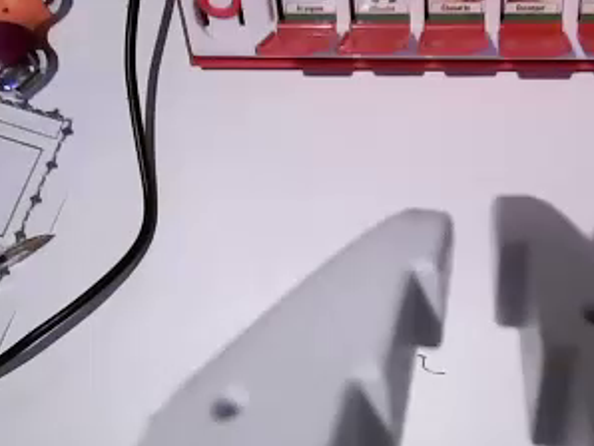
For this image, determine the depth of the spot at 317,218. Use a full sentence.
Measured from the camera, the spot at 317,218 is 30 centimeters away.
How far away from the viewer does the white table @ 369,148 sit? Use a full sentence.
Along the camera's viewing axis, the white table @ 369,148 is 29 centimeters out.
How far away from the viewer does the spot at 178,293 sit? Use a full sentence.
As far as I can tell, the spot at 178,293 is 31 centimeters from the camera.
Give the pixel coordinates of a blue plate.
I can't tell, because I don't see any blue plate.
